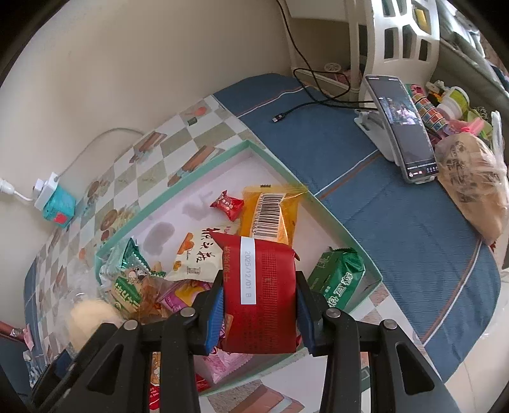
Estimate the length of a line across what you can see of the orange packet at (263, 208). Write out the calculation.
Physical size ≈ 5.1 cm
Opposite edges: (244, 205), (296, 215)
Apparent size = √((296 - 244)² + (215 - 205)²) = 53 px
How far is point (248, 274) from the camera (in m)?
0.104
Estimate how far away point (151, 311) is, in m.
0.156
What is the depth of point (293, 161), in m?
0.252
